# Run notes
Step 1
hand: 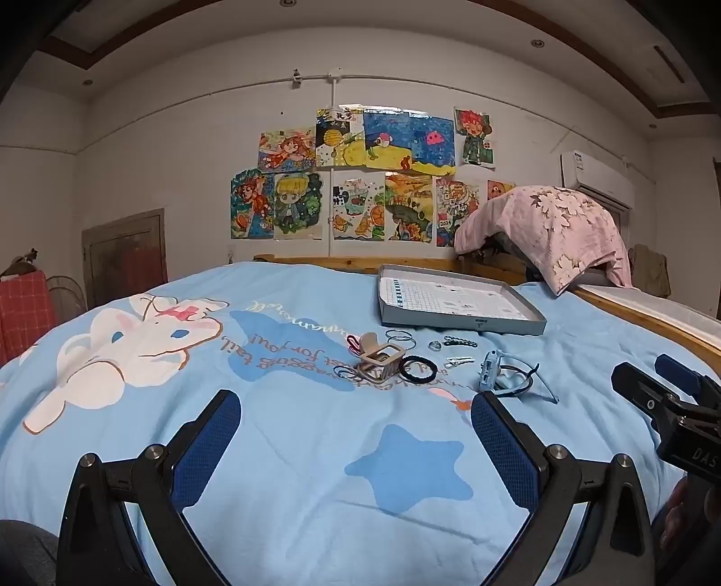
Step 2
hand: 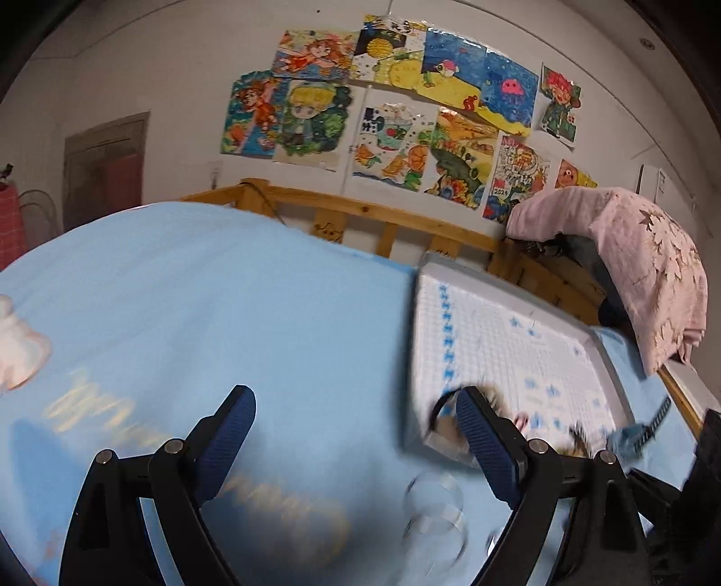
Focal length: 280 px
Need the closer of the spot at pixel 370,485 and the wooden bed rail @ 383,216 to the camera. The spot at pixel 370,485.
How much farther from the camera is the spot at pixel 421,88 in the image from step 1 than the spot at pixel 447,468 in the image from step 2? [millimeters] 973 mm.
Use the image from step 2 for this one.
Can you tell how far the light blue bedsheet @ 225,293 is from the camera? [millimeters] 199 mm.
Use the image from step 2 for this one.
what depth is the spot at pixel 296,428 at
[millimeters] 164 mm.
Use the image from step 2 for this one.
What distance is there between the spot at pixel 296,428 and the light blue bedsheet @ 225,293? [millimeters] 115 mm.
